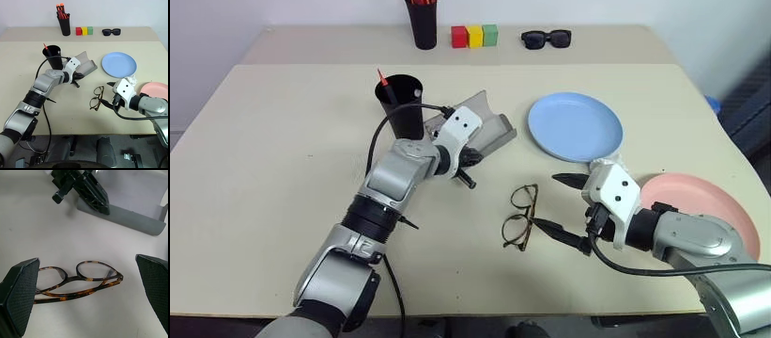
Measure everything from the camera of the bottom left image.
- From the camera, how far is the surface at (46, 315)? Report lengths in inches. Reply in plain English.
- Depth: 5.8 inches.
- What depth would a depth sensor at the camera report for the surface at (57, 270)? Report lengths in inches. Reply in plain English.
- It's 7.0 inches away.
- How far off is the surface at (64, 332) from whoever took this picture? Report lengths in inches. Reply in plain English.
- Close to 5.6 inches.
